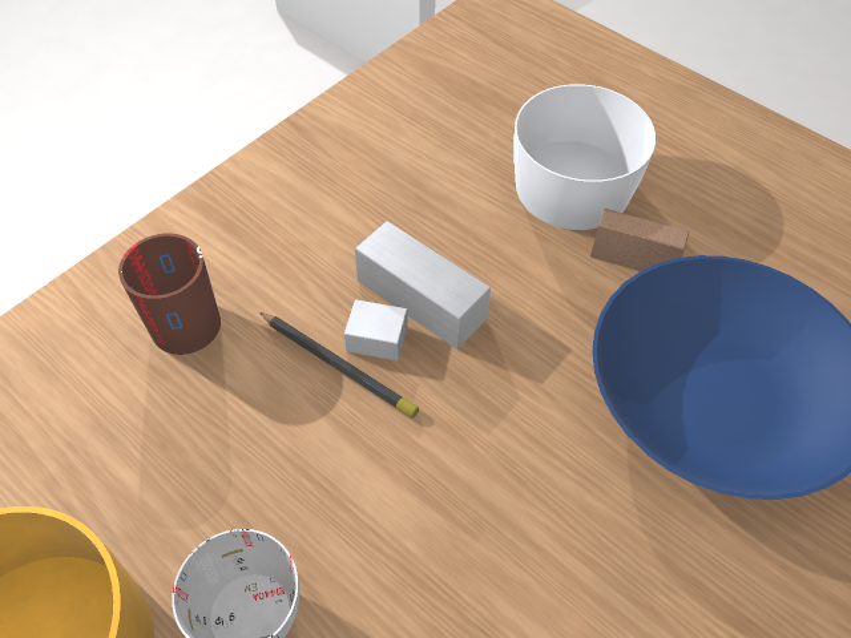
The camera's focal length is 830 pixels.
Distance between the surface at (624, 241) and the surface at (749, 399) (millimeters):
147
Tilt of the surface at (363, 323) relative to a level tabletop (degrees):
0
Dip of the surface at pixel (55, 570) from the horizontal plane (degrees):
0
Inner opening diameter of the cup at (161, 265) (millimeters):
51
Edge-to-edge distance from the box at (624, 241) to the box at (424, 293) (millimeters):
104
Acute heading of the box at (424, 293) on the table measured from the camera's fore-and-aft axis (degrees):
51
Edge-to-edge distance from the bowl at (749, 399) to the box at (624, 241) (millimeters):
10
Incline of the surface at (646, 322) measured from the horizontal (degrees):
36
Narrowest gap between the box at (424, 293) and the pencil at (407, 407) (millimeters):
57
